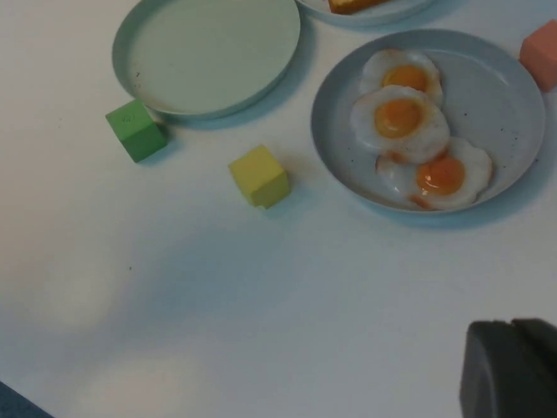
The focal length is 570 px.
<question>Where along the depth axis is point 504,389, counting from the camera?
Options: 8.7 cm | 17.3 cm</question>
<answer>8.7 cm</answer>
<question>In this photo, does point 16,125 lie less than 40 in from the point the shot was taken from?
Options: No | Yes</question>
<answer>Yes</answer>
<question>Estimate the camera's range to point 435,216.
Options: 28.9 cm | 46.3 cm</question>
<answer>46.3 cm</answer>
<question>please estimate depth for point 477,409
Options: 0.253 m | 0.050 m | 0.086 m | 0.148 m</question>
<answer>0.086 m</answer>
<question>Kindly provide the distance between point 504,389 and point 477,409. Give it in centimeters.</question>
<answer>0.5 cm.</answer>
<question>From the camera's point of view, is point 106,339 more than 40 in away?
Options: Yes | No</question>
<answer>No</answer>
